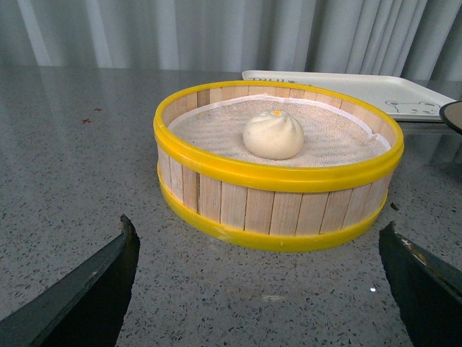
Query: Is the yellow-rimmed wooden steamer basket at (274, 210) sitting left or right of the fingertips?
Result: Right, that's it.
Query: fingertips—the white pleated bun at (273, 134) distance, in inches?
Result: The fingertips are 6.5 in from the white pleated bun at (273, 134).
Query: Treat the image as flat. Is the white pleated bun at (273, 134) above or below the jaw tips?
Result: In the image, the white pleated bun at (273, 134) is above the jaw tips.
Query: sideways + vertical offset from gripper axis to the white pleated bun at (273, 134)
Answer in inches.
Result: Aligning the claw with the white pleated bun at (273, 134) in the gripper's frame takes 1.2 in to the right and 1.0 in down.
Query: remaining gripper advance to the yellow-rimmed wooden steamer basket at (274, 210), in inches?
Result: The yellow-rimmed wooden steamer basket at (274, 210) is 2.9 in ahead.
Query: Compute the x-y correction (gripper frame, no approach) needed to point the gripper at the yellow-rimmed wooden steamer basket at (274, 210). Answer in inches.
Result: To line the gripper up with the yellow-rimmed wooden steamer basket at (274, 210) in its own frame, it should move 0.8 in to the right and 1.6 in down.
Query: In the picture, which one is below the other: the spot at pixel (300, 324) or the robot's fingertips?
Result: In the picture, the spot at pixel (300, 324) is below the robot's fingertips.
